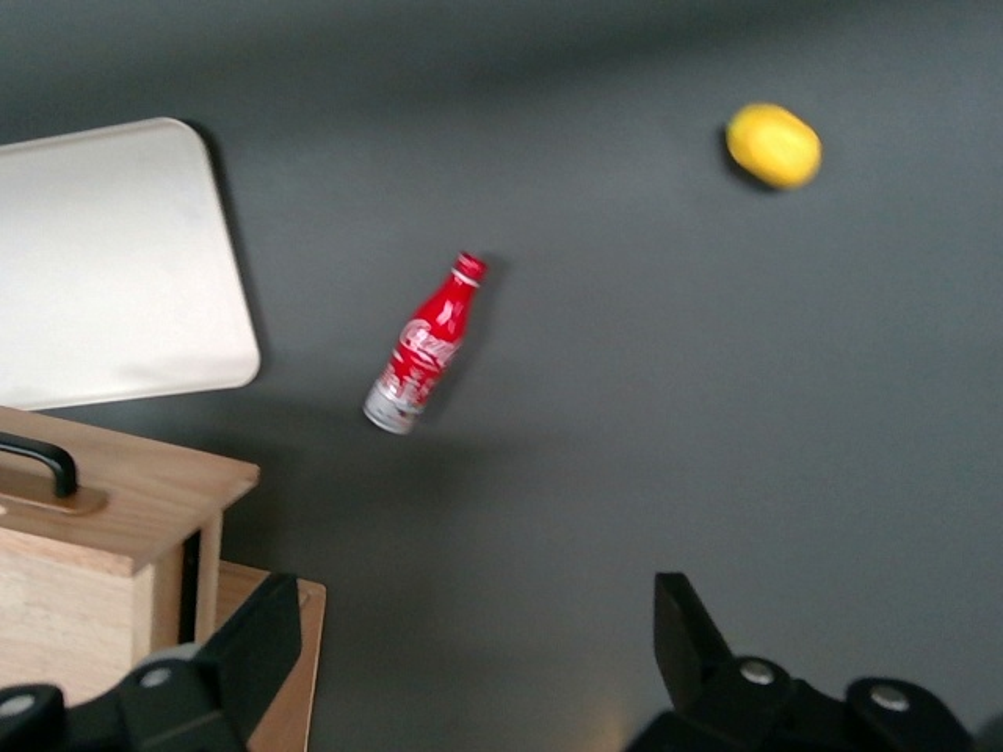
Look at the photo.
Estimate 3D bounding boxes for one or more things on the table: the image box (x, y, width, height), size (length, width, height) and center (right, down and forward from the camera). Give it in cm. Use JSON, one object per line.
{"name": "yellow lemon", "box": [726, 103, 95, 87], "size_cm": [8.2, 5.7, 2.5], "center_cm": [23.2, -19.7, 51.3]}
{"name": "red coca-cola bottle", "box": [364, 252, 123, 182], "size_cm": [18.4, 5.1, 3.9], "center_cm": [-6.8, -2.9, 57.1]}

